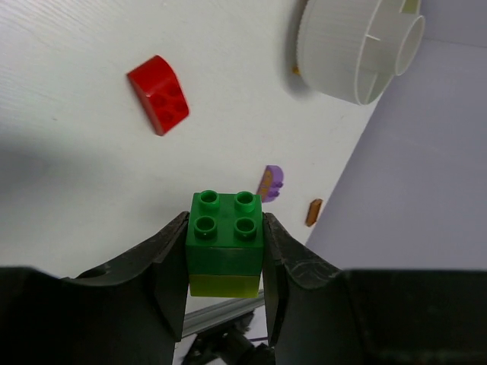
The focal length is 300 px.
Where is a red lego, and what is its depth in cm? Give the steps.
Pixel: (154, 81)
Edges: (145, 62), (175, 124)
Size in the image = √((175 - 145)² + (124 - 62)²) = 69 px
True size ≈ 5.5 cm
Distance = focal length × true size / size in the image = 300 × 5.5 / 69 = 23.9 cm
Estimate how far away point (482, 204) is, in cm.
63.0
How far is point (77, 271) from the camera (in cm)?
27.9
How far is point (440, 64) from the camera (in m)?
0.70
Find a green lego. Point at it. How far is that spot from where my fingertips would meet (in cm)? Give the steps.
Where the fingertips would meet: at (227, 219), depth ≈ 14.9 cm
Green lego: at (225, 237), depth ≈ 11.9 cm
Forward = object depth - fingertip depth = 11.9 - 14.9 = -3.0 cm
Right of the fingertips ≈ 0.0 cm
Down from the fingertips ≈ 0.4 cm
Distance = √(forward² + right² + down²) = √((-3.0)² + 0.0² + 0.4²) = 3.0 cm
